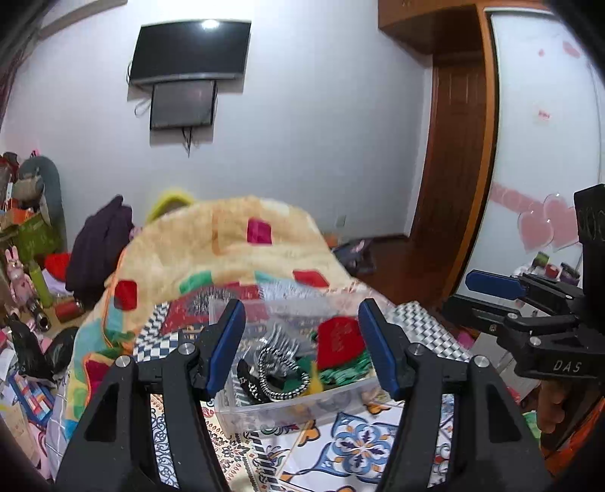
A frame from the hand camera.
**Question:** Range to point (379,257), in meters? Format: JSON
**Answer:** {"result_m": 1.993}

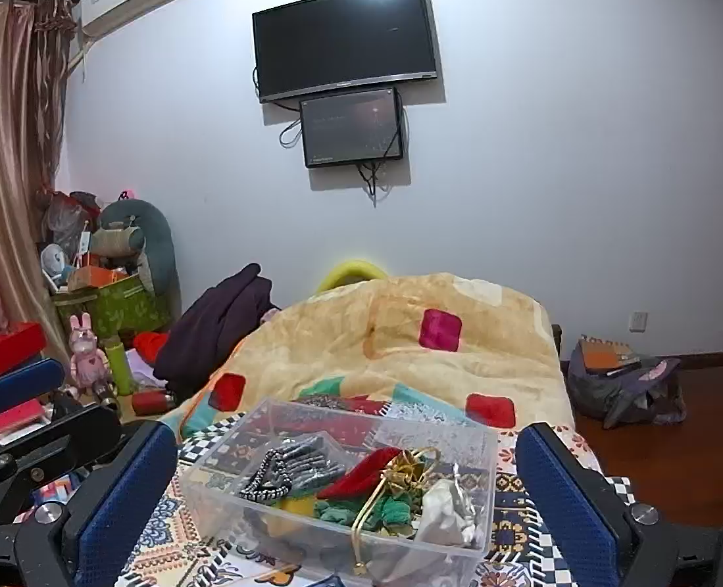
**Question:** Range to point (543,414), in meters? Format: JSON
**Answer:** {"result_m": 0.624}

